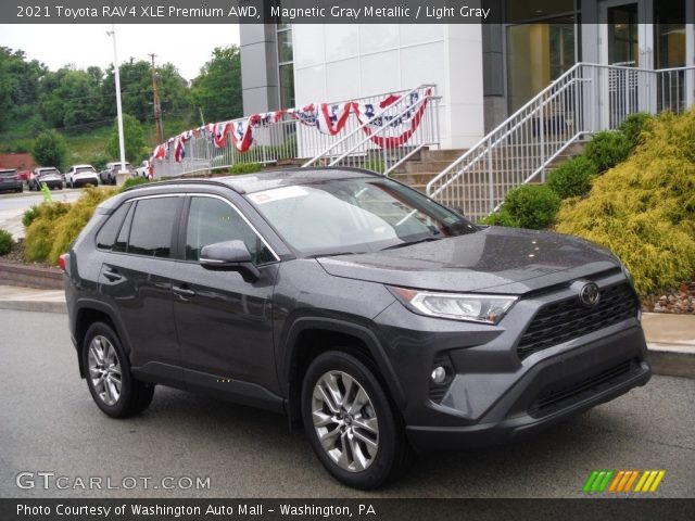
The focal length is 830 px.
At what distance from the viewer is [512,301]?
4309mm

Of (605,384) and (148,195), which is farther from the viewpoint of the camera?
(148,195)

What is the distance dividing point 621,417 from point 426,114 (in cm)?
1187

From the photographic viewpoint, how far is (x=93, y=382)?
22.8 feet

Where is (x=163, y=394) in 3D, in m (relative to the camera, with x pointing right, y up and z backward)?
(-1.66, -1.21, -7.52)

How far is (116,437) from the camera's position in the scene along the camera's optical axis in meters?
6.30

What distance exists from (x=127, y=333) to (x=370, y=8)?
52.2 feet

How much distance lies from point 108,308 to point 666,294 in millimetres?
5482

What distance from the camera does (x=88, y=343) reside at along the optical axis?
6930 mm

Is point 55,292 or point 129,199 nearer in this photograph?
point 129,199

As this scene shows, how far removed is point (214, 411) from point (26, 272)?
11388 millimetres

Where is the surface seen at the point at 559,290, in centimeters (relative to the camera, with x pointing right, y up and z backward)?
(115, -16, -451)

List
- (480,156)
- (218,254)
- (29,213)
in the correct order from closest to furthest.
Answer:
(218,254) → (480,156) → (29,213)

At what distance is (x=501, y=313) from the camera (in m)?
4.28

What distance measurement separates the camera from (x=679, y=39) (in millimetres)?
16344

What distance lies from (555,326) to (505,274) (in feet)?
1.26

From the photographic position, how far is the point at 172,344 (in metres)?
5.86

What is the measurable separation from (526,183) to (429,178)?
12.4 ft

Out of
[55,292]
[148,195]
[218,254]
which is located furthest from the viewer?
[55,292]

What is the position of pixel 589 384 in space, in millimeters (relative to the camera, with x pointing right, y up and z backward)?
(1347, -693, -4641)

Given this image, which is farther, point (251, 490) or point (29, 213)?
point (29, 213)

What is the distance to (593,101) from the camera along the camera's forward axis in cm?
1345

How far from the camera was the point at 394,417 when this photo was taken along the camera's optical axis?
4.48m
